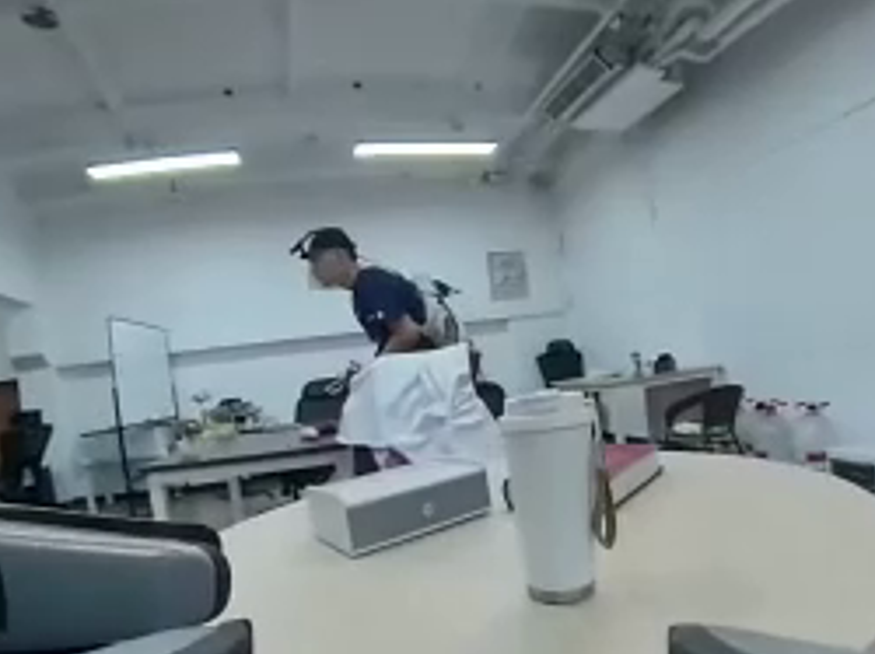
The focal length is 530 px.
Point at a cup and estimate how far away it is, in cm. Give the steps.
Pixel: (554, 498)
Edge pixels: (513, 502), (600, 492)
Apparent size = √((600 - 513)² + (502 - 492)²) = 88 px
Real size ≈ 8.1 cm
Depth = focal length × real size / apparent size = 530 × 8.1 / 88 = 48.8 cm
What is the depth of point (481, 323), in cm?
585.7
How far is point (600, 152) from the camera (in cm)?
503.3
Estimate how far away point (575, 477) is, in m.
0.47
